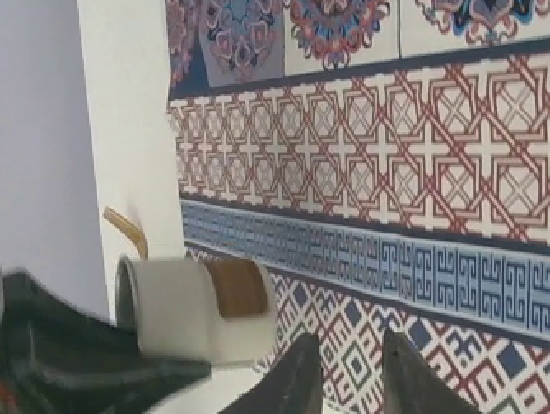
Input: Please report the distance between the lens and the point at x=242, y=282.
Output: About 38.5 centimetres
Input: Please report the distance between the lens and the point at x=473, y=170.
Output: About 30.9 centimetres
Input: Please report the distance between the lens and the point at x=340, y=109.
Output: About 39.7 centimetres
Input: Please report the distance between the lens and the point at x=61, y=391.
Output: About 31.5 centimetres
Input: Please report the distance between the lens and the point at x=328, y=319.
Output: About 42.8 centimetres
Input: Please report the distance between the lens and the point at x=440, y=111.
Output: About 32.2 centimetres
